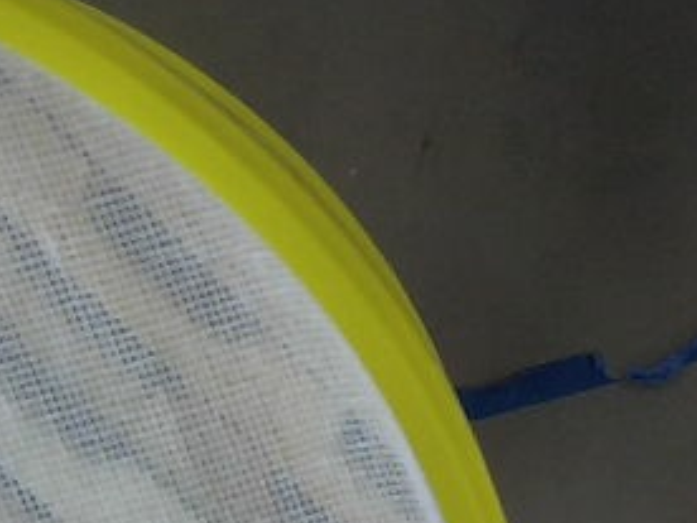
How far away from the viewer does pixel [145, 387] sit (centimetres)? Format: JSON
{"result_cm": 20.0}
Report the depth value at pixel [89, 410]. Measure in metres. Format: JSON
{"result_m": 0.206}
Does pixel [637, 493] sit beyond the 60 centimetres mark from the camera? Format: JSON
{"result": false}
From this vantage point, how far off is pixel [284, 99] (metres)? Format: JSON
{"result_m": 0.279}
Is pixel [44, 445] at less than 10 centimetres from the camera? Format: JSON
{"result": false}
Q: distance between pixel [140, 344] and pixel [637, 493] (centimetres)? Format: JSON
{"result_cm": 15.7}
